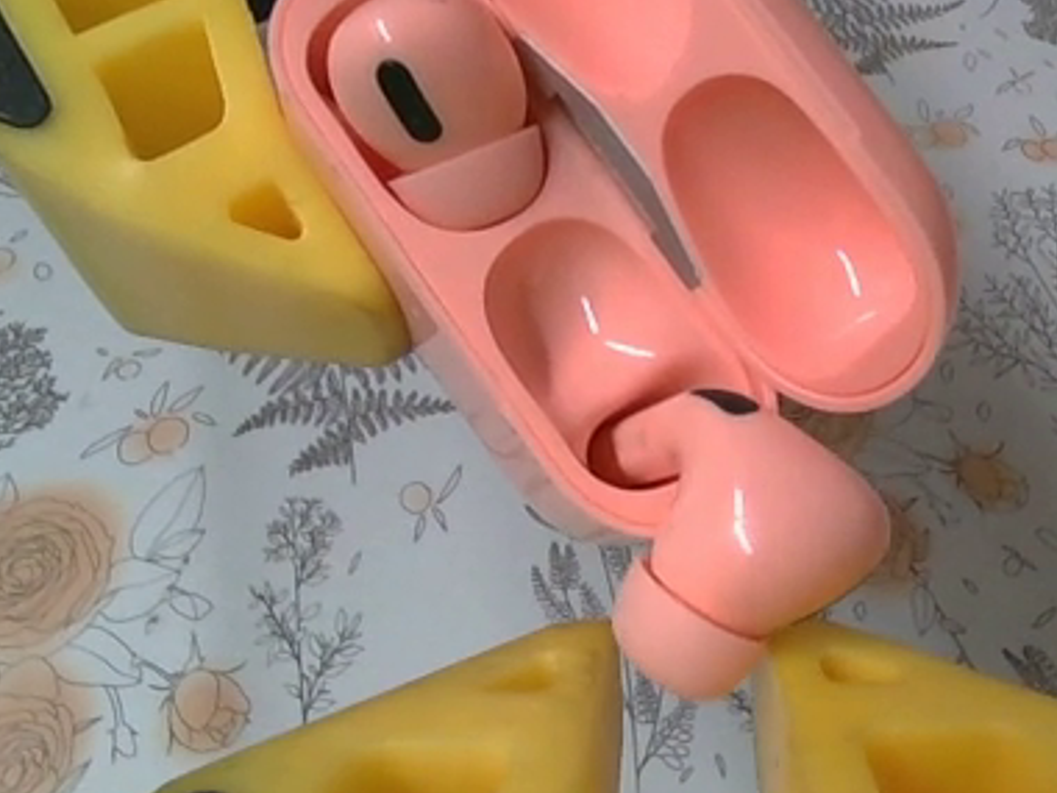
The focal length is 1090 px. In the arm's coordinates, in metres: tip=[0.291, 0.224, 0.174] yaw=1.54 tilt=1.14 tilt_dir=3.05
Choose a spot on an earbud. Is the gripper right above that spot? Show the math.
Earbud: at (774, 527)
Spot straight below the gripper: (689, 669)
Error right in the image: about 0.004 m
Error up in the image: about 0.002 m
Image right, in the arm's axes = (cos(yaw), sin(yaw)) = (cos(1.54), sin(1.54)) = (0.031, 1.000)
Image up, in the arm's axes = (-sin(yaw), cos(yaw)) = (-1.000, 0.031)
Move = error right * image right + error up * image up = 0.004 * (0.031, 1.000) + 0.002 * (-1.000, 0.031) = (-0.002, 0.004) m
New position = tip + move = (0.291, 0.224) + (-0.002, 0.004) = (0.289, 0.228) m
Distance to move = sqrt((-0.002)^2 + 0.004^2) = 0.004 m
Lined up (within 0.02 m)? 0.004 < 0.02, so yes
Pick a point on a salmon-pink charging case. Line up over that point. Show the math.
Salmon-pink charging case: at (732, 229)
Spot straight below the gripper: (689, 669)
Error right in the image: about 0.001 m
Error up in the image: about 0.027 m
Image right, in the arm's axes = (cos(yaw), sin(yaw)) = (cos(1.54), sin(1.54)) = (0.031, 1.000)
Image up, in the arm's axes = (-sin(yaw), cos(yaw)) = (-1.000, 0.031)
Move = error right * image right + error up * image up = 0.001 * (0.031, 1.000) + 0.027 * (-1.000, 0.031) = (-0.027, 0.002) m
New position = tip + move = (0.291, 0.224) + (-0.027, 0.002) = (0.264, 0.226) m
Distance to move = sqrt((-0.027)^2 + 0.002^2) = 0.027 m
Already lined up (within 0.02 m)? 0.027 >= 0.02, so no
